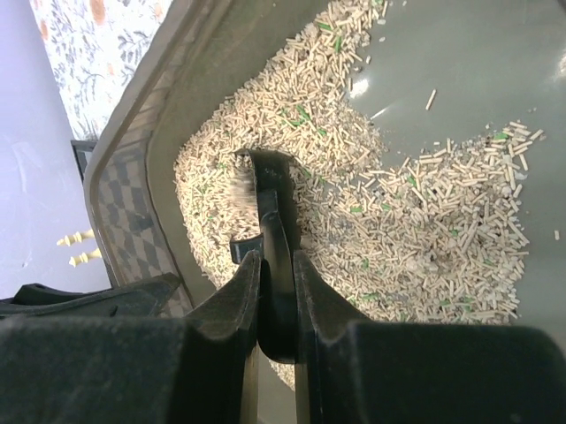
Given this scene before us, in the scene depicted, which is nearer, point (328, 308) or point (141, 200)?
point (328, 308)

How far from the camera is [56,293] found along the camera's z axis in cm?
27.1

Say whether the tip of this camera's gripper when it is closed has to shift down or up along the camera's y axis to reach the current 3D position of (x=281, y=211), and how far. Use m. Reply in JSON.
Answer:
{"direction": "up", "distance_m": 0.022}

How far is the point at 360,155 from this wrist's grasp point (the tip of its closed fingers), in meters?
0.08

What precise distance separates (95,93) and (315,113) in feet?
1.27

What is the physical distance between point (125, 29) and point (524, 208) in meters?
0.39

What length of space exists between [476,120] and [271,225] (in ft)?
0.34

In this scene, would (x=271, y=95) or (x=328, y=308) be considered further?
(x=271, y=95)

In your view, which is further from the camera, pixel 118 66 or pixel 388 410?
pixel 118 66

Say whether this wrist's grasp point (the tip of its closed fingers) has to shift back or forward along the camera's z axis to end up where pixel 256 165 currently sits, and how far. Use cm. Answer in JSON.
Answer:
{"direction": "forward", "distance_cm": 6.2}

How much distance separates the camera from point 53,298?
0.26 metres

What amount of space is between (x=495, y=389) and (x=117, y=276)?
26.0 cm

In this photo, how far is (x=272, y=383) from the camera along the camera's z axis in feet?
0.91

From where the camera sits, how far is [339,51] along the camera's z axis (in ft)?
0.62

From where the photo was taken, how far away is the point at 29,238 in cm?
57.1

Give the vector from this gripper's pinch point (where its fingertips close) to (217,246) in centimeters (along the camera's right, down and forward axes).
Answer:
(-5.4, 0.6, 14.0)

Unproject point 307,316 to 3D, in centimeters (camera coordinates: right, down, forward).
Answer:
(0.6, 2.4, 8.2)

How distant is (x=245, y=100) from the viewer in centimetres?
23.3

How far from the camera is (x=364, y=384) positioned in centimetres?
3.5

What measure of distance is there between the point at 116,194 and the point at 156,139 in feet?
0.17

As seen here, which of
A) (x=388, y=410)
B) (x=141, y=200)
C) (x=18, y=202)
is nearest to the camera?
(x=388, y=410)

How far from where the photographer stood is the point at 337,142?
0.20 meters

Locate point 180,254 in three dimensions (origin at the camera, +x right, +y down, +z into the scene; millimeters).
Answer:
(-84, 32, 286)

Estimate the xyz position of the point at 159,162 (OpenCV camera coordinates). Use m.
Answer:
(-0.097, -0.042, 0.271)

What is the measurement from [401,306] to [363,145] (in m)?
0.10

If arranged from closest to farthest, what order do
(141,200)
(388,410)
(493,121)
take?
(388,410) → (493,121) → (141,200)

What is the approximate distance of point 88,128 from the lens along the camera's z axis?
1.711ft
